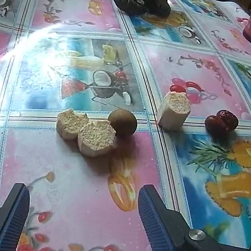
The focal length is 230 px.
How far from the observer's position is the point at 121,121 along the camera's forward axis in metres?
0.19

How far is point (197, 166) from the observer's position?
20.8 centimetres

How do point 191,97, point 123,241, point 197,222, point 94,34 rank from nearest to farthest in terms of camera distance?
point 123,241 < point 197,222 < point 191,97 < point 94,34

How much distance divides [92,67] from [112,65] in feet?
0.08

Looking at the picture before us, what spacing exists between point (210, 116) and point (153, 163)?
84 mm

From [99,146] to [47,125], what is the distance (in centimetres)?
5.3

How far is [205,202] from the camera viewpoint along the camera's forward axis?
0.19 metres

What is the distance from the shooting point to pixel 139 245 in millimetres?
153

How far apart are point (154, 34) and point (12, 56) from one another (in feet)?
0.68

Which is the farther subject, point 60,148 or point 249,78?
point 249,78

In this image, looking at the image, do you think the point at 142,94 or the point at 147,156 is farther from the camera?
the point at 142,94

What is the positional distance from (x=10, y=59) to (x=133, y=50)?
0.499 ft

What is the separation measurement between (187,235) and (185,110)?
0.14 meters

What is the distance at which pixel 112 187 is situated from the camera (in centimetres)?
17.6

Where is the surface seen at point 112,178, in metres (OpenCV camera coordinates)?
(-0.009, 0.042, 0.180)

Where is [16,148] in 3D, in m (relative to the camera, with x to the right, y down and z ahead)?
(-0.087, 0.018, 0.174)

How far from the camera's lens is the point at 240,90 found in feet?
0.99

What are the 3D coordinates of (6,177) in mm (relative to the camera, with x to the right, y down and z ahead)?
(-89, 40, 157)

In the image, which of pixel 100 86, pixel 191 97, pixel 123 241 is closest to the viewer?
pixel 123 241

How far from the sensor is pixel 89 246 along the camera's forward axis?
14.4cm

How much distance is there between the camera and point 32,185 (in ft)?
0.52

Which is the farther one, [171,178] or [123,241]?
[171,178]

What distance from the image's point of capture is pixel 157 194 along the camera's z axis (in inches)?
4.33
